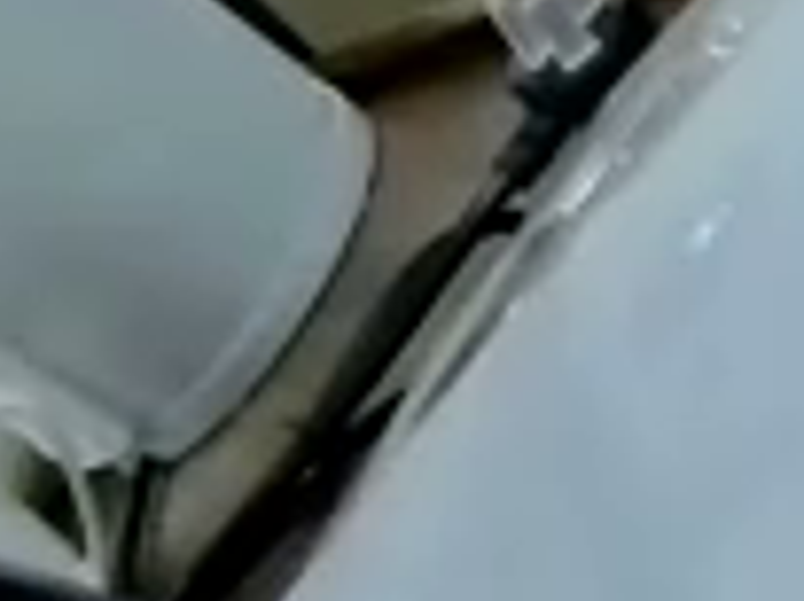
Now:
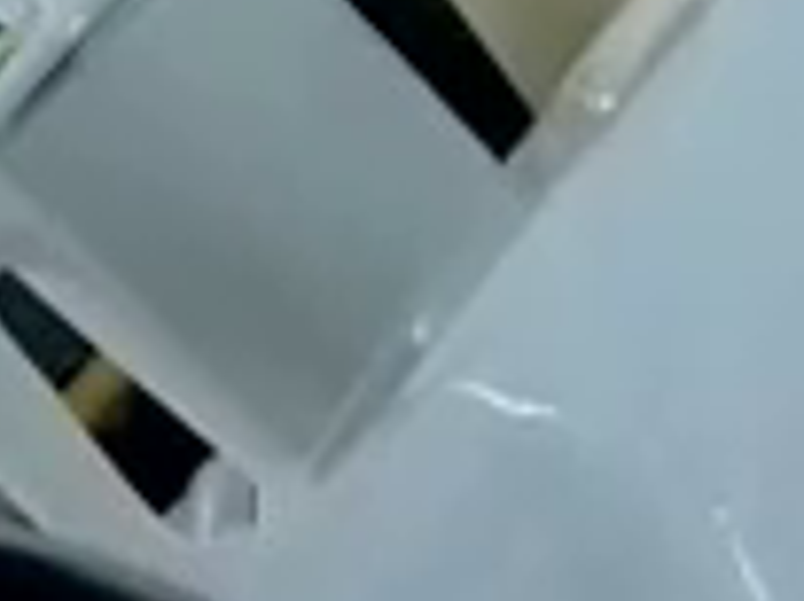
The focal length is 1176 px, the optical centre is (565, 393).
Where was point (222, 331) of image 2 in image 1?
out of view
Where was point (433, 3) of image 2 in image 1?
out of view
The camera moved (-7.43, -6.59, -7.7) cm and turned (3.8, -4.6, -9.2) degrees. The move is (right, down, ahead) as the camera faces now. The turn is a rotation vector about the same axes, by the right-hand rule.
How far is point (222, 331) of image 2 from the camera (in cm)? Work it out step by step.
In image 1: out of view, so can't triangulate
Estimated depth: about 35.5 cm
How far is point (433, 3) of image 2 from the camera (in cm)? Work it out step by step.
In image 1: out of view, so can't triangulate
Estimated depth: about 65.3 cm
